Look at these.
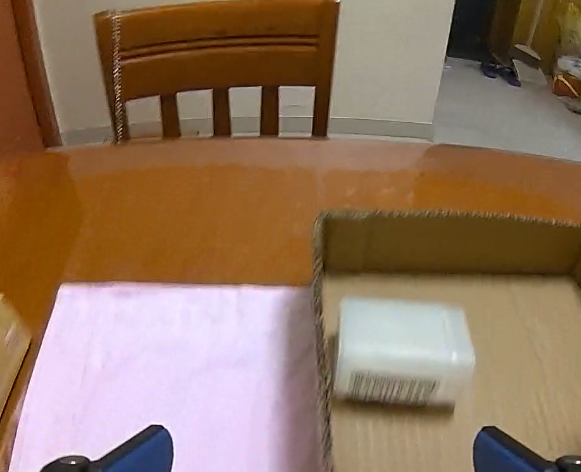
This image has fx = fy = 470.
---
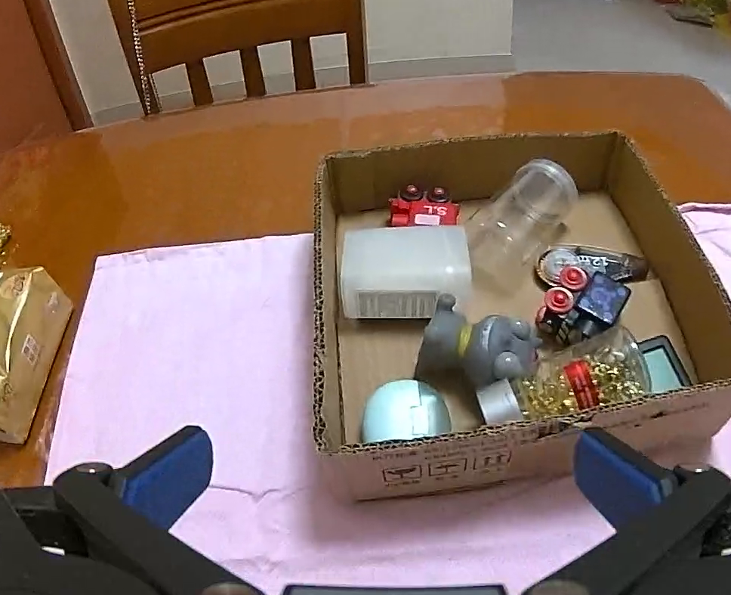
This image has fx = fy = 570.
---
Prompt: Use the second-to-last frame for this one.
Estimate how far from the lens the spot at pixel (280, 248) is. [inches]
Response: 16.2

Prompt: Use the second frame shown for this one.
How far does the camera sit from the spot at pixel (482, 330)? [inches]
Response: 12.5

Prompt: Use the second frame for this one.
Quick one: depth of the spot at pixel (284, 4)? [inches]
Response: 29.2

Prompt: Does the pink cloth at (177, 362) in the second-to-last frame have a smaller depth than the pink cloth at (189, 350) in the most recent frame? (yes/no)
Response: Yes

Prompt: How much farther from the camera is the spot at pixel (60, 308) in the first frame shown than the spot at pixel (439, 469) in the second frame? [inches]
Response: 2.9

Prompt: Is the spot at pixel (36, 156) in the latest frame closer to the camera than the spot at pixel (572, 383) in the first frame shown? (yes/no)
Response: No

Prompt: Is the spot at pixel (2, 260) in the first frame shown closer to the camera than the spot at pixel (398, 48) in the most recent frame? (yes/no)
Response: Yes

